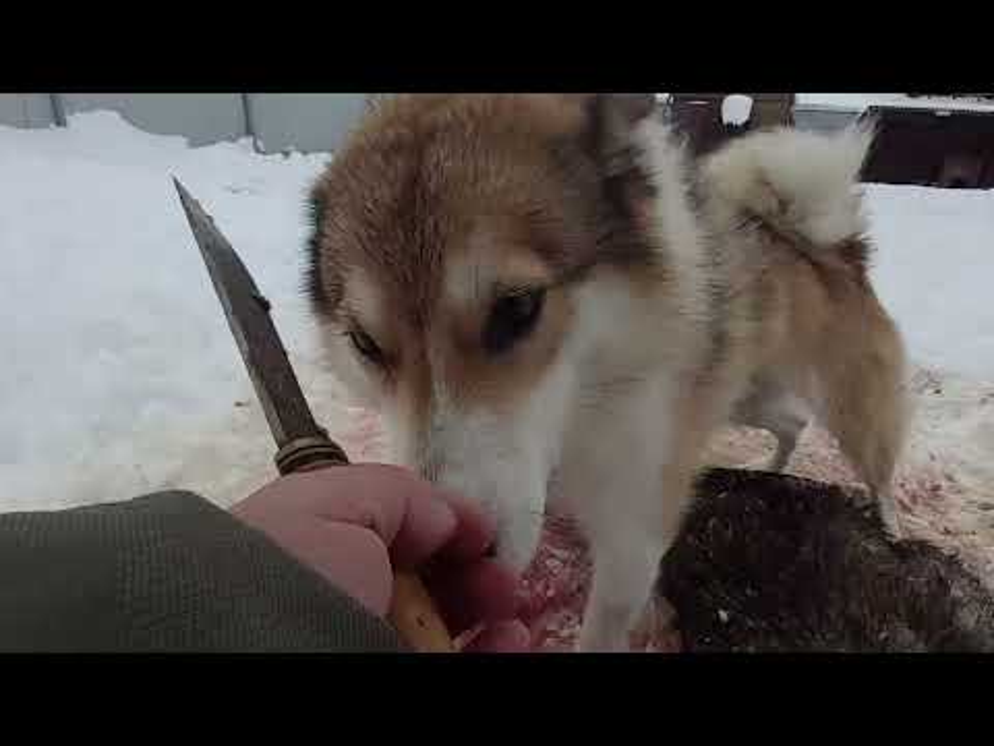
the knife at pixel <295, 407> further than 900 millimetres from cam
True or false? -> False
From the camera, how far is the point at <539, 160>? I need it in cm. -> Roughly 43.8 centimetres from the viewpoint.
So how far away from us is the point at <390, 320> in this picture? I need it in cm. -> Roughly 42.0 centimetres.
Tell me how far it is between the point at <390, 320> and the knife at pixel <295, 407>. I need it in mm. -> My estimate is 60 millimetres.
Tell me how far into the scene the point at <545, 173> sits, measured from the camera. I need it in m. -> Approximately 0.437 metres.
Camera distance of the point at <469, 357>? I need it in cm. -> Roughly 41.3 centimetres from the viewpoint.
